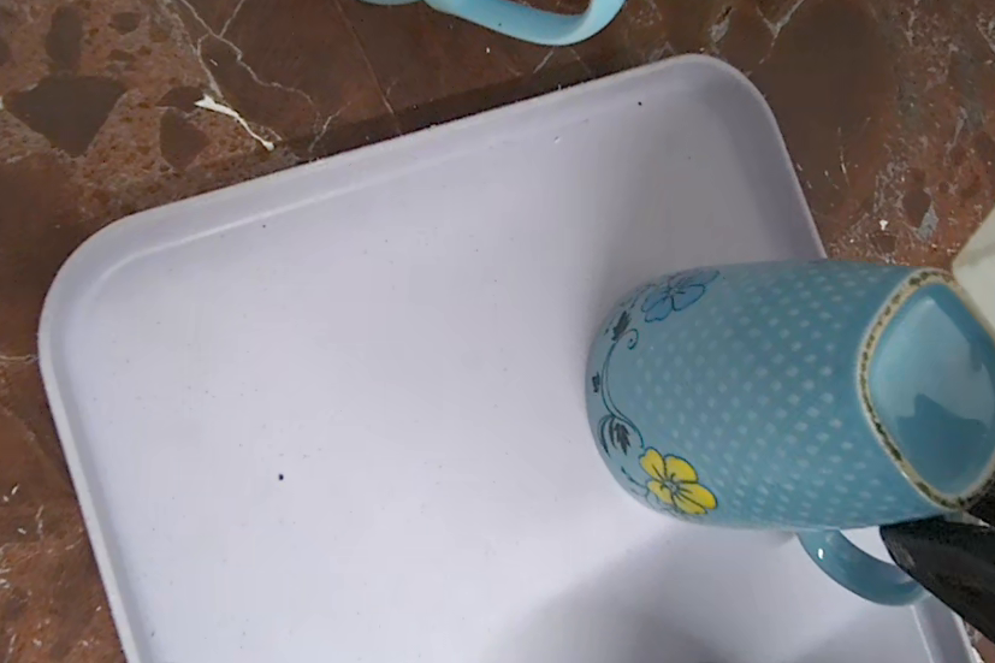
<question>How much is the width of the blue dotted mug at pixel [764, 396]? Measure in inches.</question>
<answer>~3 in</answer>
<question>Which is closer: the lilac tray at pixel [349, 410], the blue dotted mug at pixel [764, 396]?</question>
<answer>The blue dotted mug</answer>
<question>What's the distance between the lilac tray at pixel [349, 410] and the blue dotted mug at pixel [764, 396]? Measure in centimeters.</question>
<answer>~12 cm</answer>
